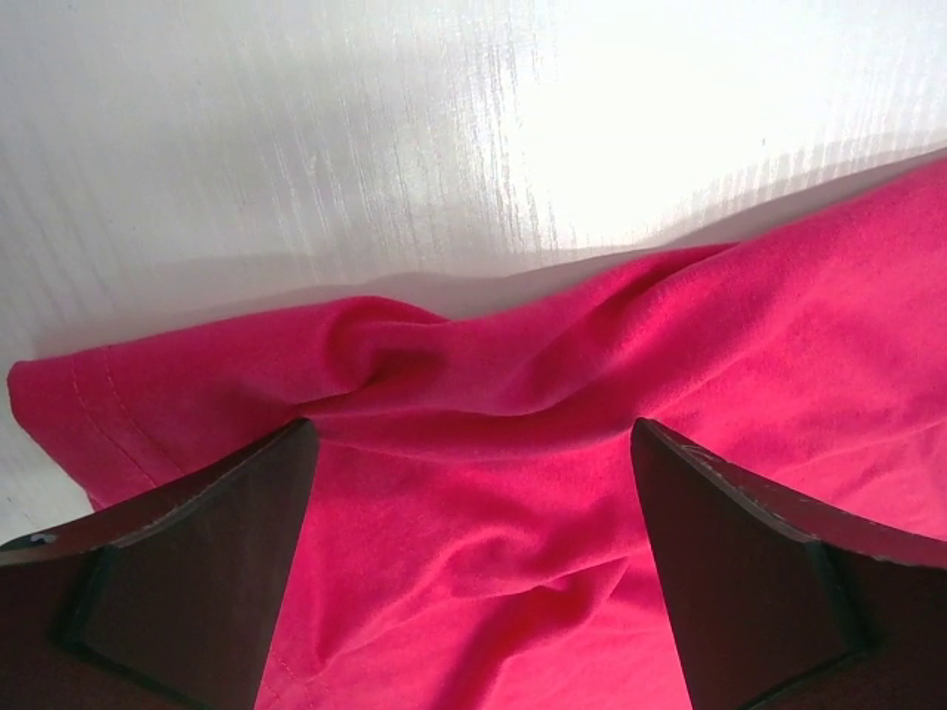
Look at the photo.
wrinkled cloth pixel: (489, 488)
